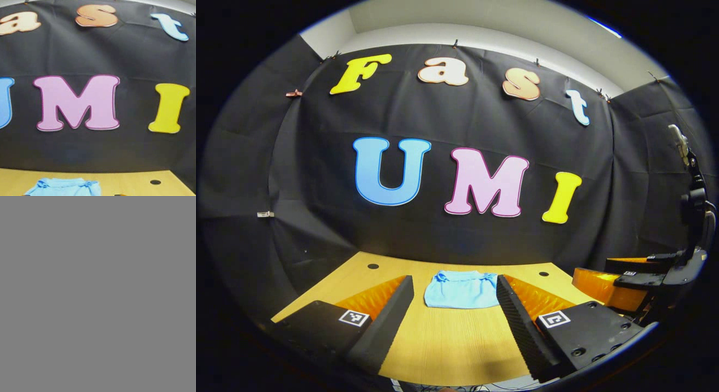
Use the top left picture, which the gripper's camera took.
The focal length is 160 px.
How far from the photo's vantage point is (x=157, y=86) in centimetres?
69.4

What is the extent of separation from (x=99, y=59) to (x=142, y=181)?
703 millimetres

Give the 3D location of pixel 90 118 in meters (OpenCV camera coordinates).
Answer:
(-0.033, 0.106, 0.692)

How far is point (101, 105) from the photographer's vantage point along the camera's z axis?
68.7 cm

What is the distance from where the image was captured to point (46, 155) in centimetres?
70.6

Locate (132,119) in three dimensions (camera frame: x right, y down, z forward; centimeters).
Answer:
(16.0, 10.5, 70.8)

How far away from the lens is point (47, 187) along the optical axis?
584 mm

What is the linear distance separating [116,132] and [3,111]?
0.557 m

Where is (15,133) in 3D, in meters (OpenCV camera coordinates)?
(-0.406, 0.181, 0.674)

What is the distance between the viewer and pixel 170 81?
69.8 cm

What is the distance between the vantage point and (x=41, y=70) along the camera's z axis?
66.2 centimetres

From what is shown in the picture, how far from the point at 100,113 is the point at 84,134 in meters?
0.136

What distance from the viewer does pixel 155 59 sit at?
2.238 feet

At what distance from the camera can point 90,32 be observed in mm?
667

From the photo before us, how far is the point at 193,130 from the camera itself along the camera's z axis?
0.744 m

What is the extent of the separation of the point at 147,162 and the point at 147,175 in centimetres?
9.1

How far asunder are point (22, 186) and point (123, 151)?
55.0 cm

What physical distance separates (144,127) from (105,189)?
385 mm
